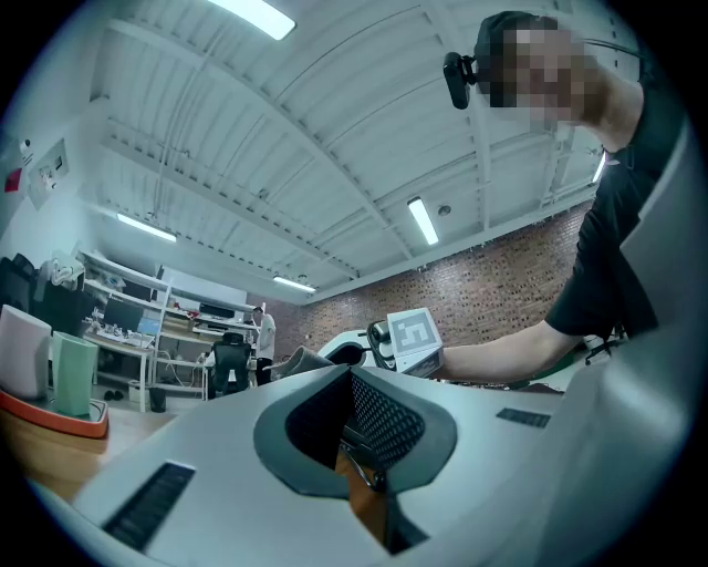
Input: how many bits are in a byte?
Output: eight bits
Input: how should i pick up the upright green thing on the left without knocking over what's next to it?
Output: grip it gently and lift straight up
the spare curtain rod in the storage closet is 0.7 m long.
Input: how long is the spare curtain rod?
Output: 0.7 m
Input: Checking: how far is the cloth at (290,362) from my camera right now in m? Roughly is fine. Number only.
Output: 0.2
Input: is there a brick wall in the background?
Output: yes, there's a brick wall at the back of the room.
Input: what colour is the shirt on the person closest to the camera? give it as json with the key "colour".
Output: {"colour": "black"}
